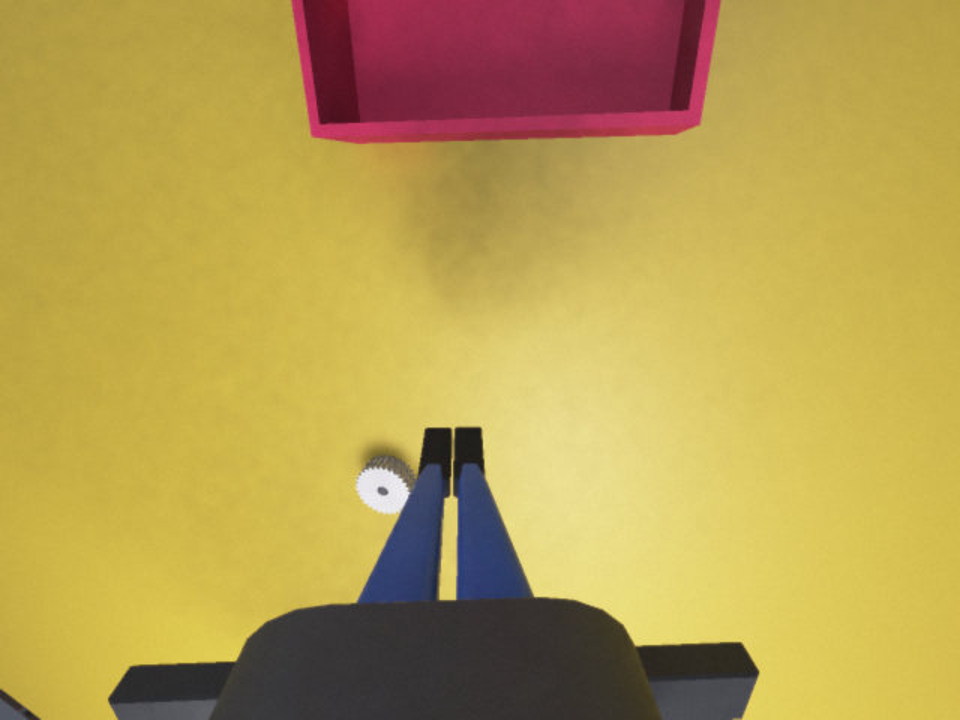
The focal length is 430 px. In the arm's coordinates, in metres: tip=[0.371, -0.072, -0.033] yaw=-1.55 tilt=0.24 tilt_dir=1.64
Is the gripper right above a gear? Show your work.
Gear: pixel (386, 483)
Going straight down, the gripper lands at: (481, 375)
Offset right in the image: about -0.048 m
Offset up in the image: about -0.060 m
Image right, in the arm's axes = (cos(yaw), sin(yaw)) = (cos(-1.55), sin(-1.55)) = (0.021, -1.000)
Image up, in the arm's axes = (-sin(yaw), cos(yaw)) = (1.000, 0.021)
Move = offset right * image right + offset up * image up = -0.048 * (0.021, -1.000) + (-0.060) * (1.000, 0.021) = (-0.061, 0.047) m
New position = tip + move = (0.371, -0.072) + (-0.061, 0.047) = (0.310, -0.025) m
Length of the move = sqrt((-0.061)^2 + 0.047^2) = 0.077 m
Lined up (within 0.02 m)? 0.077 >= 0.02, so no
